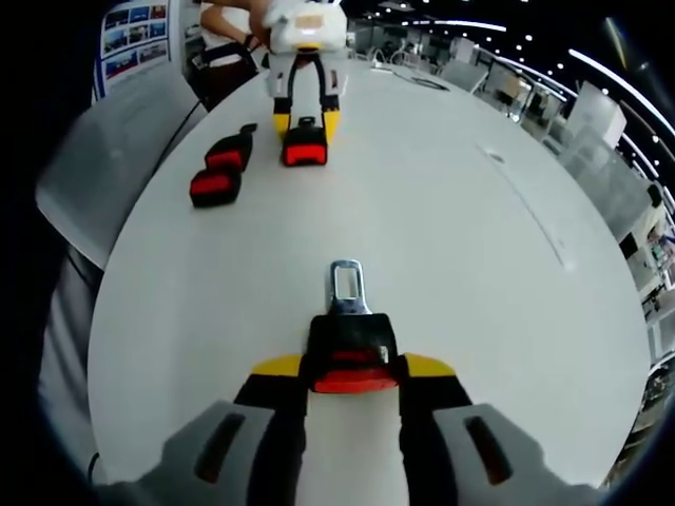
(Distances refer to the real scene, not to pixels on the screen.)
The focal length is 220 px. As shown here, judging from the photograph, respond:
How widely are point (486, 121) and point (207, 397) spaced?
88.1 cm

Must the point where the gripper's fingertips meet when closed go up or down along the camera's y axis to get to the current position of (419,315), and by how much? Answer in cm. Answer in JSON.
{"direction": "up", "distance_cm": 1.9}

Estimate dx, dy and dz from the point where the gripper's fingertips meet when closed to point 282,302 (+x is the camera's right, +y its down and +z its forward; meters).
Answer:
(-0.049, -0.030, 0.025)

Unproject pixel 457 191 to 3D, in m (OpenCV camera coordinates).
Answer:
(0.139, -0.083, 0.245)

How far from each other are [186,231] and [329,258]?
0.147 meters

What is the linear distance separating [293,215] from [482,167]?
0.316m

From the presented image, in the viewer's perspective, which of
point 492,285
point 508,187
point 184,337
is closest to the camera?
point 184,337

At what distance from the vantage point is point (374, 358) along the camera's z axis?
10.6 cm

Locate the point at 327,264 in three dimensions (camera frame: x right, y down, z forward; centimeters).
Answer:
(-1.4, 0.5, 17.2)

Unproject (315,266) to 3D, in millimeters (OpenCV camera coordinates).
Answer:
(-23, 7, 169)

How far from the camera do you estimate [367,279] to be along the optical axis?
167 mm

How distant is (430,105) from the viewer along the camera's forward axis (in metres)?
0.482

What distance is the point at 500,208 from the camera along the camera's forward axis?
0.241 m

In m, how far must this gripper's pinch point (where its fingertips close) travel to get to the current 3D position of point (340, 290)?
0.050

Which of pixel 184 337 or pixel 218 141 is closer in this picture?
pixel 184 337

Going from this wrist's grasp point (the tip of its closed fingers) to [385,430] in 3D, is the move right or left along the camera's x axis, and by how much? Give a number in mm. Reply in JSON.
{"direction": "right", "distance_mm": 21}

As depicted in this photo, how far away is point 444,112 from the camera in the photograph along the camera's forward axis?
1.533 feet

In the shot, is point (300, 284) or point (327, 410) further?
point (300, 284)

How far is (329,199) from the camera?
21.2cm

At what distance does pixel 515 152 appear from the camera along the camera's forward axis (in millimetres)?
400

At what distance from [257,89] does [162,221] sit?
56.6cm

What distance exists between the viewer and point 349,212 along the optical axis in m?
0.205

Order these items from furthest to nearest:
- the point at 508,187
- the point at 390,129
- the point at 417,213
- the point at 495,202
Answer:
the point at 390,129 > the point at 508,187 > the point at 495,202 > the point at 417,213

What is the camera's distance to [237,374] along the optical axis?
119mm

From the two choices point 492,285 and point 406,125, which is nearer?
point 492,285

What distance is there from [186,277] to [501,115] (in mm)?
1257

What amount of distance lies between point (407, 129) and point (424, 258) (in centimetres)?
28.4
